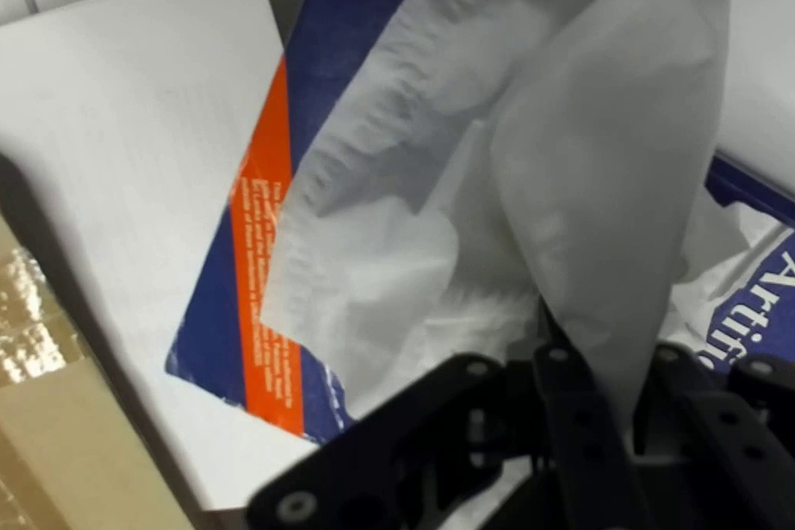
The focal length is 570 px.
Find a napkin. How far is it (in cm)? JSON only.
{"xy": [608, 159], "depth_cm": 14.3}
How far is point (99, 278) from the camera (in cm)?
23.0
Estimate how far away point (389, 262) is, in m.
0.17
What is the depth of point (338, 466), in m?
0.09
